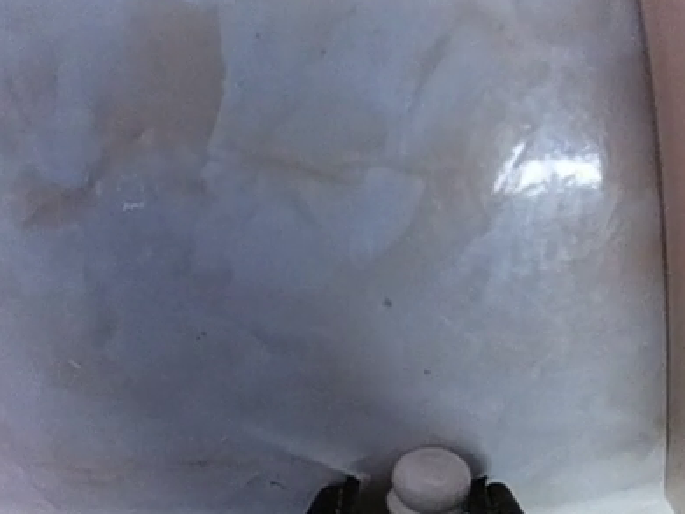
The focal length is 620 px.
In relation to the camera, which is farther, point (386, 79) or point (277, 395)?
point (277, 395)

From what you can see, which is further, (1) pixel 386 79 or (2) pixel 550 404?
(2) pixel 550 404

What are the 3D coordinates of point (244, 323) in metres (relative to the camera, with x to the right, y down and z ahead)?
(-0.012, 0.008, 0.078)

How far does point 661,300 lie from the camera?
7.8 centimetres

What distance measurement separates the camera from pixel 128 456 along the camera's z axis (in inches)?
3.55

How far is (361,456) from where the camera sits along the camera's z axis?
0.090 meters

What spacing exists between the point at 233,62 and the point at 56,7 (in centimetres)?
2.1

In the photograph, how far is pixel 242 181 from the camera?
0.068m

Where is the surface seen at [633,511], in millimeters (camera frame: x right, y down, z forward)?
(54, 50, 103)

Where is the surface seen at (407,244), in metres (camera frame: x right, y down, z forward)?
(0.008, -0.001, 0.072)

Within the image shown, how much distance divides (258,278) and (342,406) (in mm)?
23

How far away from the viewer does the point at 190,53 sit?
0.061 meters

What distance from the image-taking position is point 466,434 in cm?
8.9

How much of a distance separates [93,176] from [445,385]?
53 mm

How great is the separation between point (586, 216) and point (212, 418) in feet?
0.188

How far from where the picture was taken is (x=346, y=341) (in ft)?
0.260

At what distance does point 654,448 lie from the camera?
0.093 m

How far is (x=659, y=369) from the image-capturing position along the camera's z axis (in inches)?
3.31

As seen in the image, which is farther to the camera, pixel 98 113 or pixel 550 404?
pixel 550 404

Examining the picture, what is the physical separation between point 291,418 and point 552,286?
0.132ft
